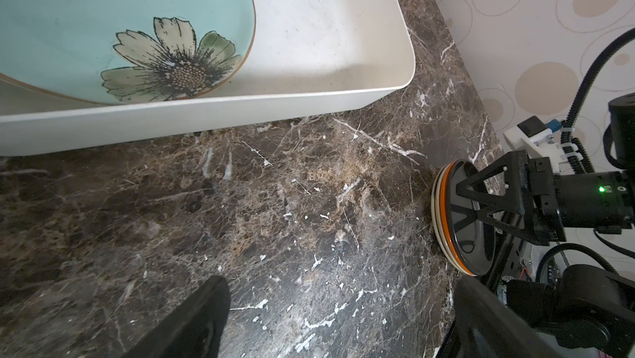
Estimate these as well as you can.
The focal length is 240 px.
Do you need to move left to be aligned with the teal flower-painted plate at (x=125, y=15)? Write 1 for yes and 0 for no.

1

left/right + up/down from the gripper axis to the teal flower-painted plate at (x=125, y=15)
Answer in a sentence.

The in-plane displacement from the gripper axis to the teal flower-painted plate at (x=125, y=15) amounts to 6 inches to the left and 4 inches up.

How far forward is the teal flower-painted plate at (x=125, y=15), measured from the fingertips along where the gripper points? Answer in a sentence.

To be level with the teal flower-painted plate at (x=125, y=15), the gripper must still advance 6 inches.

